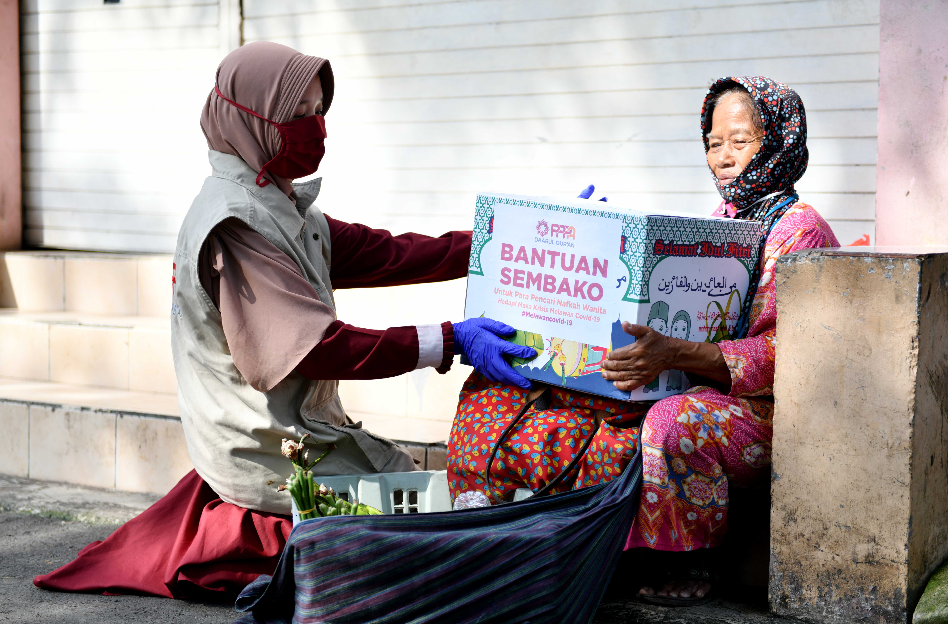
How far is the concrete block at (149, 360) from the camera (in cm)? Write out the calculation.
Endpoints: (152, 327), (152, 392)
True span ≈ 35.3 cm
Span in pixels = 392 - 327 = 65 px
Focal length ≈ 890 px
Depth = focal length × true span / span in pixels = 890 × 35.3 / 65 = 483.3 cm
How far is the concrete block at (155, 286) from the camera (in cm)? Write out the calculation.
Endpoints: (155, 255), (155, 316)
True span ≈ 37.3 cm
Span in pixels = 316 - 255 = 61 px
Depth = focal length × true span / span in pixels = 890 × 37.3 / 61 = 544.2 cm
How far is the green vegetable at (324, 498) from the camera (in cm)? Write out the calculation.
Endpoints: (282, 440), (382, 513)
True span ≈ 32.8 cm
Span in pixels = √((382 - 282)² + (513 - 440)²) = 124 px
Depth = focal length × true span / span in pixels = 890 × 32.8 / 124 = 235.4 cm
